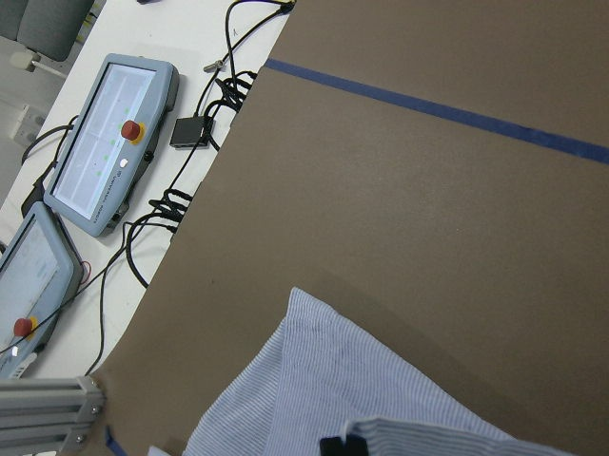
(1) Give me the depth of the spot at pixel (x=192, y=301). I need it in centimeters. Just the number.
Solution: 41.8
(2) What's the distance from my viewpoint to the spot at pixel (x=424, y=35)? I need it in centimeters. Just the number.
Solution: 35.7
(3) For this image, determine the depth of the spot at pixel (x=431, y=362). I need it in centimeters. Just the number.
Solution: 28.6
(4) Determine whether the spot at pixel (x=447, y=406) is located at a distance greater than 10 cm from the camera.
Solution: yes
